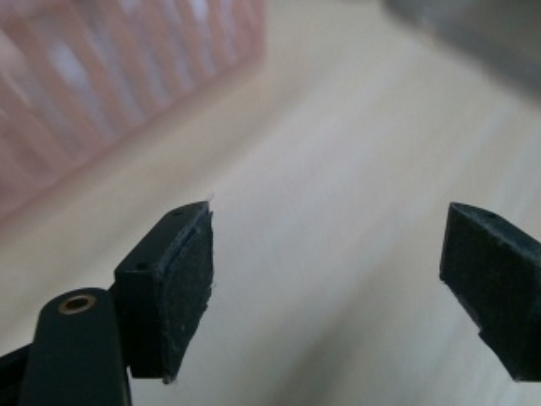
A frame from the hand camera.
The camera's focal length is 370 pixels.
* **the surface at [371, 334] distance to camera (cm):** 13
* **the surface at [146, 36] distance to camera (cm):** 15
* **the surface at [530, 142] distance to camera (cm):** 17
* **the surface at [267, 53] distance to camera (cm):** 21
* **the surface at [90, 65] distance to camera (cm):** 14
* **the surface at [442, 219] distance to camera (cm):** 15
